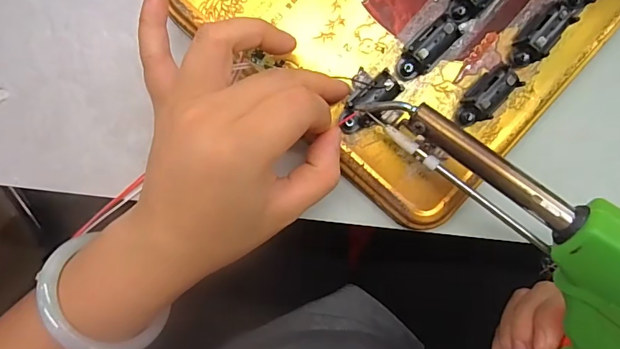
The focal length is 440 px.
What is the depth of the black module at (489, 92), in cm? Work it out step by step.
Opposite edges: (513, 69), (458, 124)
Actual size ~ 3.9 cm
Size in the image = sqrt((513 - 458)**2 + (124 - 69)**2) = 78 px
Depth = focal length * actual size / size in the image = 440 * 3.9 / 78 = 22.0 cm
